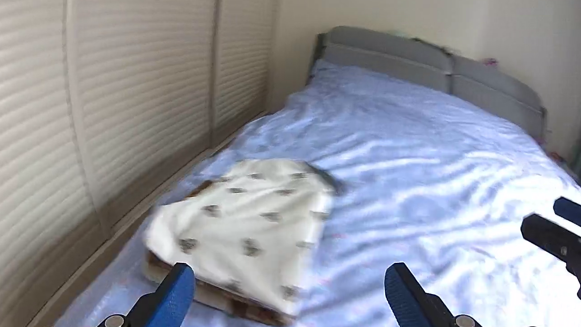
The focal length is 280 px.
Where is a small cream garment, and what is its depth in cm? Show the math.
Position in the image: (248, 232)
Edges: (186, 199), (314, 246)
Size in pixels = sqrt((314 - 186)^2 + (246 - 199)^2) = 136 px
True size: about 15.9 cm
Distance from the camera = focal length * true size / size in pixels = 280 * 15.9 / 136 = 32.7 cm
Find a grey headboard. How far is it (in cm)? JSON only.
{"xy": [421, 63], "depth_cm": 159.6}
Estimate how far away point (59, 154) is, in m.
0.604
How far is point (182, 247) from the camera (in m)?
0.275
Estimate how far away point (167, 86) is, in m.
1.056
